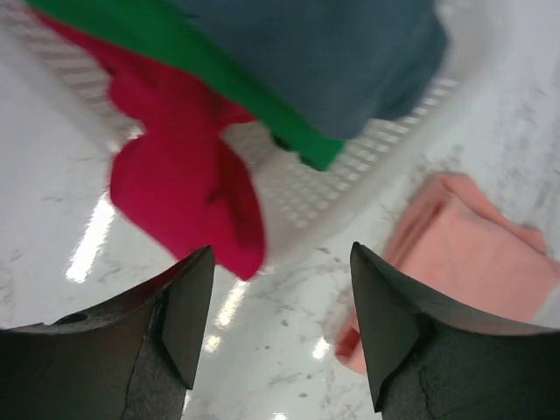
Question: If you guide a person facing the camera toward the cloth at pixel <451, 242> by clock directions, with 12 straight ahead, is it closer to 9 o'clock or 3 o'clock?
Answer: 9 o'clock

Question: Which way should the cloth at pixel <451, 242> slide to reach the farther side edge of the photo, left or right?
Answer: left

